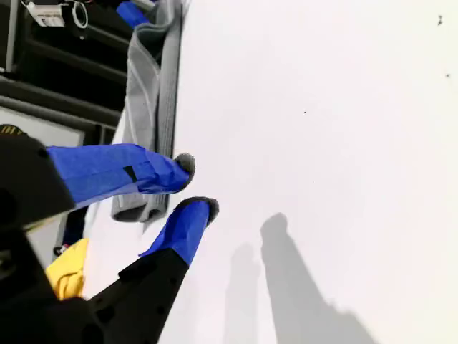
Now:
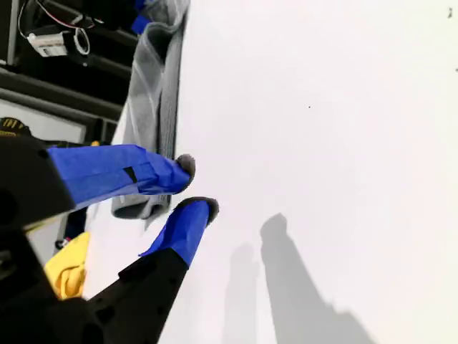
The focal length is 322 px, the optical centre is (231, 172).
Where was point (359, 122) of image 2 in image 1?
[358, 119]
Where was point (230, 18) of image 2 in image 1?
[228, 21]
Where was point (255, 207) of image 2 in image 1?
[255, 207]
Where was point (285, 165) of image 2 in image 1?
[284, 165]
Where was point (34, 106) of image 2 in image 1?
[32, 112]
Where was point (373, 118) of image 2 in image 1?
[371, 115]
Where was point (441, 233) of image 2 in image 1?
[442, 228]
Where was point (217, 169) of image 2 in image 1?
[217, 171]
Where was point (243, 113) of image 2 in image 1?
[242, 114]
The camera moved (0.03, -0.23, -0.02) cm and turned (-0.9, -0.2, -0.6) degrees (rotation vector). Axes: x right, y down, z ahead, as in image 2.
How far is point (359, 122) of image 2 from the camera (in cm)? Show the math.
Match in image 1: (358, 119)
Lens distortion: small
Corrected for the turn = (358, 119) rotated by (0.9, 0.2, 0.6) degrees = (360, 115)
Parallax in y = 115 − 122 = -7 px, too small to triangulate
Depth by eye ≈ 11.8 cm
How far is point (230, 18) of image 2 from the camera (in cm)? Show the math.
Match in image 1: (228, 21)
Lens distortion: small
Corrected for the turn = (228, 21) rotated by (0.9, 0.2, 0.6) degrees = (231, 15)
Parallax in y = 15 − 18 = -3 px, too small to triangulate
Depth by eye ≈ 24.9 cm
